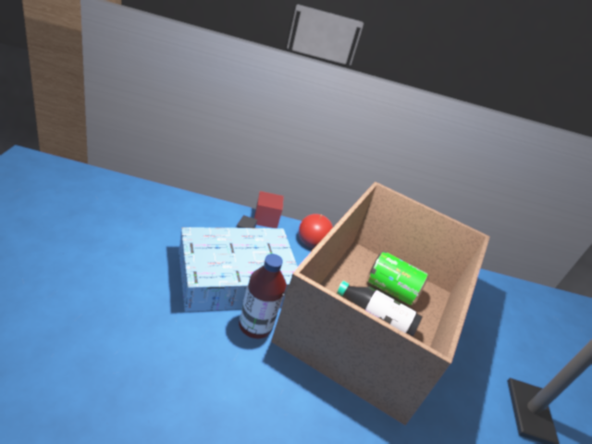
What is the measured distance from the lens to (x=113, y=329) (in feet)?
2.434

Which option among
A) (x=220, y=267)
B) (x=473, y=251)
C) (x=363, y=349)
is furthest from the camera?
(x=473, y=251)

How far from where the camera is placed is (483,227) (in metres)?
1.468

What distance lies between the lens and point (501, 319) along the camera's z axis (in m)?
0.989

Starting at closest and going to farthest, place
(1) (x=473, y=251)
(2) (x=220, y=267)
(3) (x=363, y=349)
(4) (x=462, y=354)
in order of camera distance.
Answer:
(3) (x=363, y=349) < (2) (x=220, y=267) < (4) (x=462, y=354) < (1) (x=473, y=251)

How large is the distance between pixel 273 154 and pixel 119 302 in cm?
75.0

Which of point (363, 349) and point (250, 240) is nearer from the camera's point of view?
point (363, 349)

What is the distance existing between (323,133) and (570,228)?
0.844 meters

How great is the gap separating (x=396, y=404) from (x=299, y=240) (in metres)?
0.436

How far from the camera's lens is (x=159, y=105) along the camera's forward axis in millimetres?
1356

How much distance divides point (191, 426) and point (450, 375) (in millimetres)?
472

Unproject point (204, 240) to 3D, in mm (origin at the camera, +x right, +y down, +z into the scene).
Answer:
(-175, 35, 869)

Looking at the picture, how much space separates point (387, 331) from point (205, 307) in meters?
0.332

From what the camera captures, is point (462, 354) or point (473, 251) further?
point (473, 251)

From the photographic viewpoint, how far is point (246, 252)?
870 mm

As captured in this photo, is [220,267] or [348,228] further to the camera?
[348,228]

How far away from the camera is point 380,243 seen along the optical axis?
1.045 metres

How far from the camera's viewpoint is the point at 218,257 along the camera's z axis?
84.0cm

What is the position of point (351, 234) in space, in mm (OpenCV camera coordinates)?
(121, 27, 990)

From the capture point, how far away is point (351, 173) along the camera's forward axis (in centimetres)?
141.2

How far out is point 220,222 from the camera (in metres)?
1.025

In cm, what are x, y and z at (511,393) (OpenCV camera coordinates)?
(39.2, 31.2, 82.1)

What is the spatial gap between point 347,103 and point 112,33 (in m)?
0.679
